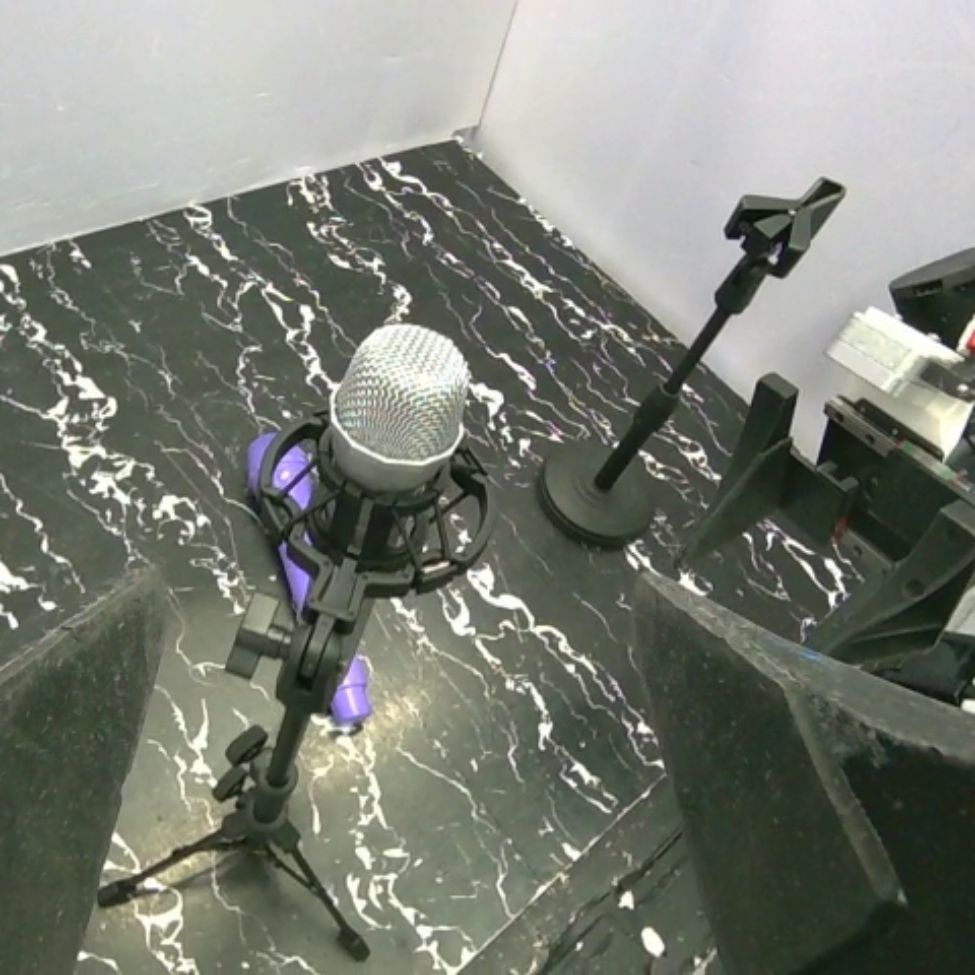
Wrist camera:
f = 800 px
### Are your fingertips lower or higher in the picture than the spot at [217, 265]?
Lower.

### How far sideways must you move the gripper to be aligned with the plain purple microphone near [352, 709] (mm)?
36 millimetres left.

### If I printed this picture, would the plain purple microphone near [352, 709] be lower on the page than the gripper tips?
Yes.

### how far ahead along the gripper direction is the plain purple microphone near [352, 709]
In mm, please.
152 millimetres.

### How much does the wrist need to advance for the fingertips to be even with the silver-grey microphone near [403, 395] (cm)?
11.3 centimetres.

